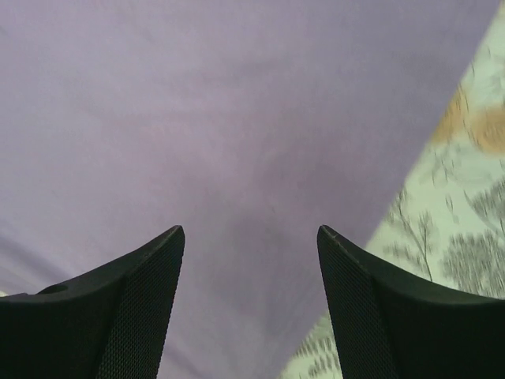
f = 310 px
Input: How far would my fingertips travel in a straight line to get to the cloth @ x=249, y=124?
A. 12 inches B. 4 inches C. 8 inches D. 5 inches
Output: B
